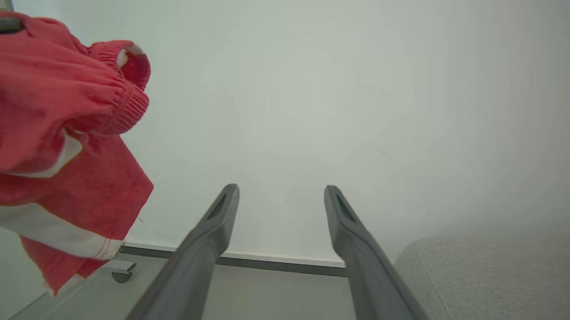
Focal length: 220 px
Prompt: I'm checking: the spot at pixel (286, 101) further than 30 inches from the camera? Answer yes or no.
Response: No

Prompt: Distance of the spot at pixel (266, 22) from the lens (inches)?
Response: About 21.4 inches

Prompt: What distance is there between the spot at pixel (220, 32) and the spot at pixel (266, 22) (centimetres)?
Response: About 13.1 centimetres

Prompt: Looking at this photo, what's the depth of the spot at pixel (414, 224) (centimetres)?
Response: About 65.0 centimetres

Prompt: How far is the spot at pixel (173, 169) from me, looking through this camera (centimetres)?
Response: About 75.8 centimetres

